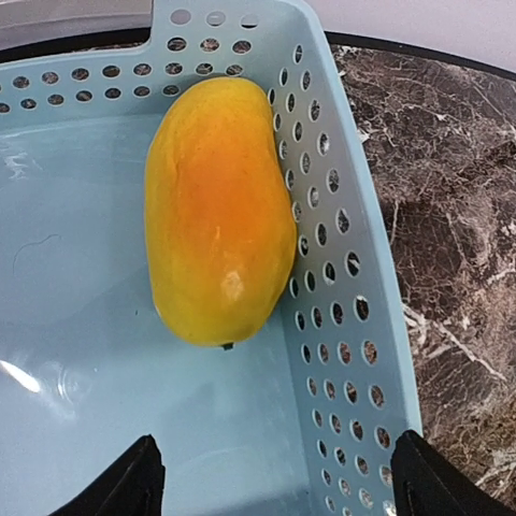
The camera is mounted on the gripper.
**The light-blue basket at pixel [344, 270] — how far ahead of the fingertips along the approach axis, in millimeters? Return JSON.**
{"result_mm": 51}

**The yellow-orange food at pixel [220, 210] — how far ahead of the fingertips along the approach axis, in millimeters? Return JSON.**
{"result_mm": 60}

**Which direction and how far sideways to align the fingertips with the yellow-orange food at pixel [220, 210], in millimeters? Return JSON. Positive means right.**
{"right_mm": -20}

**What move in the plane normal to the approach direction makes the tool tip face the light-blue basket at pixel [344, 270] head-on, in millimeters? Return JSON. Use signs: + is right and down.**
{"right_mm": 23, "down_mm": -32}

